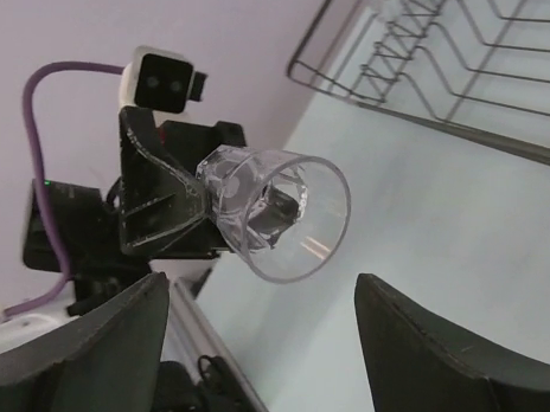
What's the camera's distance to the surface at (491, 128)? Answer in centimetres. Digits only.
47.2

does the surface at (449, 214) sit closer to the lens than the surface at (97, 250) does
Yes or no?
no

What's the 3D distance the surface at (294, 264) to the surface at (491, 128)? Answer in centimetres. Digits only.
33.8

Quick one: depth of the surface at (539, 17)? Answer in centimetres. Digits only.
48.2

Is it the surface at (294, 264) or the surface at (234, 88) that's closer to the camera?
surface at (294, 264)

